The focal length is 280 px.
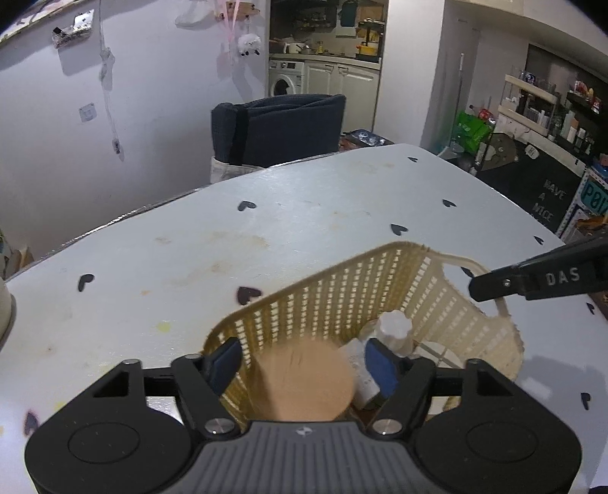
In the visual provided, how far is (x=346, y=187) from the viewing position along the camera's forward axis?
45.6 centimetres

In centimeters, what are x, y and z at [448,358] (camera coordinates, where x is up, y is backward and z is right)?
(-6.7, -20.6, 12.1)

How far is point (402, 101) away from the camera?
1493 millimetres

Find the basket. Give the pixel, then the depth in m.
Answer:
(342, 300), 0.208 m

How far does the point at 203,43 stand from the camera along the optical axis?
65.8 cm

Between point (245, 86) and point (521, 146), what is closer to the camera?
point (245, 86)

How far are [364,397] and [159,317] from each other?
210 mm

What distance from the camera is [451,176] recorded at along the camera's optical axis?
0.540 meters

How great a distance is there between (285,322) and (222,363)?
7.7 cm

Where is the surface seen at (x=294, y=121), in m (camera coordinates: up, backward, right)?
(0.378, -0.612, -0.021)

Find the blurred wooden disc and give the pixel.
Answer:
[304,384]

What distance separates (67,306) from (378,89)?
204.6cm

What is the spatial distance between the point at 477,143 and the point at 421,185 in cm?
145.3

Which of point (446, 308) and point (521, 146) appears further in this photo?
point (521, 146)

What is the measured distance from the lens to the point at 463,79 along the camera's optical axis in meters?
1.325

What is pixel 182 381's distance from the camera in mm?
80

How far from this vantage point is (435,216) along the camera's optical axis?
1.374 feet

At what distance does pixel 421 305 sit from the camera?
0.751 feet

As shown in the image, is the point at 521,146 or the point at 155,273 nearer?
the point at 155,273
